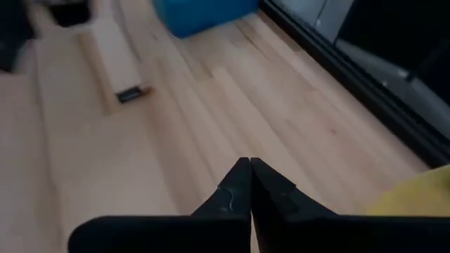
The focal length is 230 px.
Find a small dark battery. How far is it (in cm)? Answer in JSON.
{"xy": [129, 94], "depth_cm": 30.9}
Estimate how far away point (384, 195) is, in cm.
23.9
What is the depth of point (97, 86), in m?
0.330
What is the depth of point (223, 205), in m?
0.061
